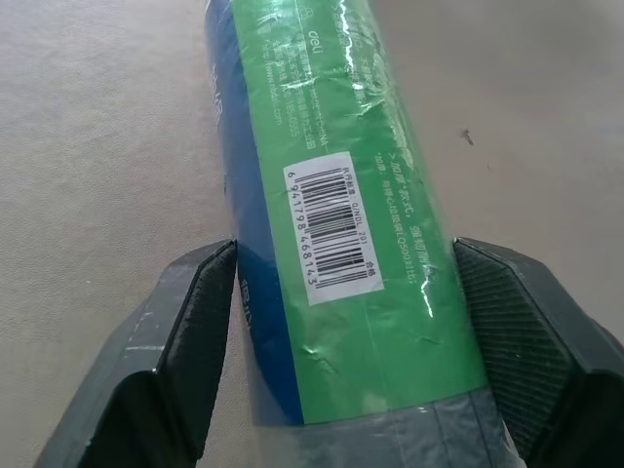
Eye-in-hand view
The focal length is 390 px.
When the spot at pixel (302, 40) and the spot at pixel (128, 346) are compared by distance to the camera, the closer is the spot at pixel (128, 346).
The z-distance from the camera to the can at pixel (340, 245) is 0.076 meters.
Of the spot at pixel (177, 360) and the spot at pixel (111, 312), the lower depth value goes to the spot at pixel (177, 360).
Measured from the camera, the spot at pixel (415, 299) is 0.075 meters away.
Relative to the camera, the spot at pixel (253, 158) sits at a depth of 0.091 meters.
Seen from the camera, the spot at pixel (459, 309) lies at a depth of 0.080 meters.
